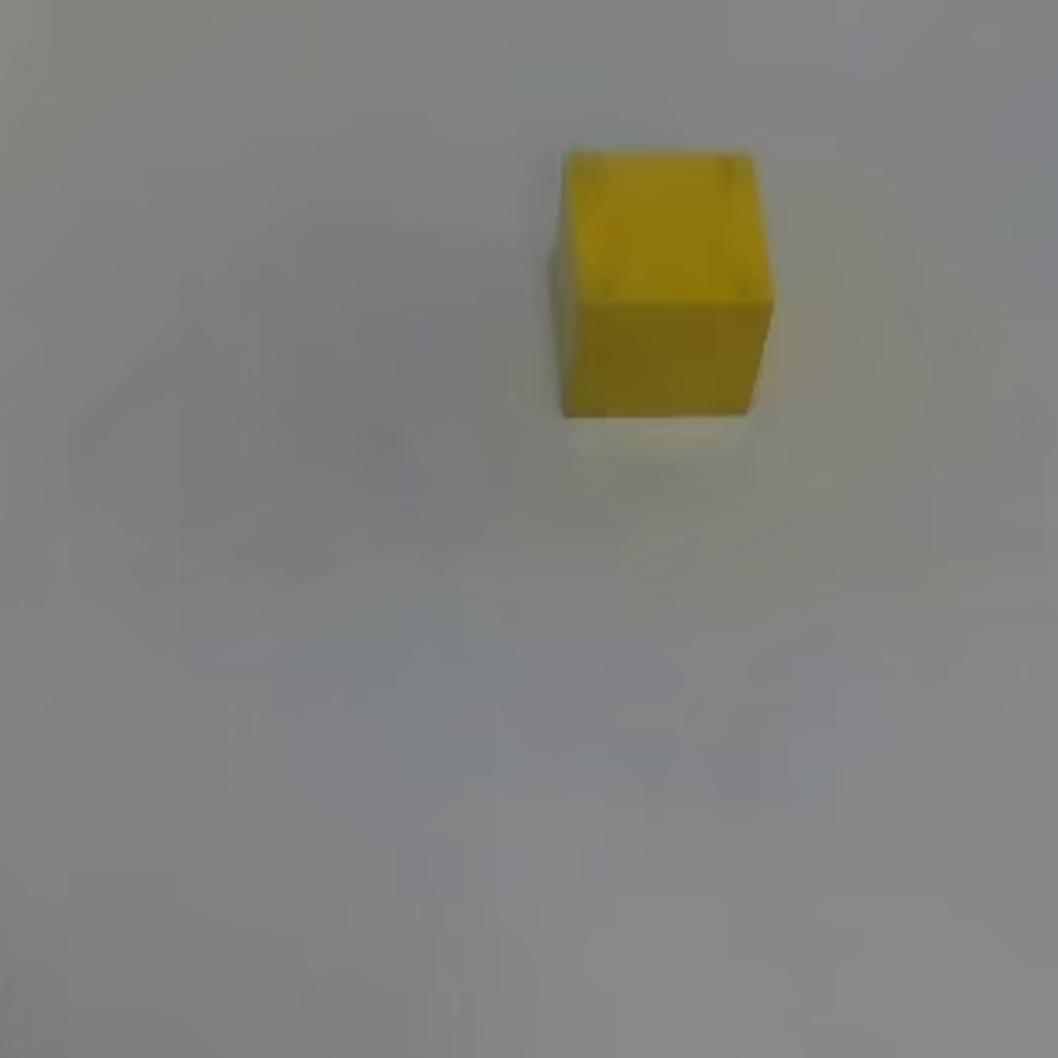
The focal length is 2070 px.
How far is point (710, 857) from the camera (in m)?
0.384
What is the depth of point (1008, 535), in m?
0.432
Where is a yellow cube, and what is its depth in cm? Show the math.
Location: (665, 289)
Opposite edges: (664, 155), (664, 416)
Span in the image = 416 - 155 = 261 px
Real span ~ 5.5 cm
Depth = focal length * real span / span in the image = 2070 * 5.5 / 261 = 43.6 cm
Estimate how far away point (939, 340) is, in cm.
46.2
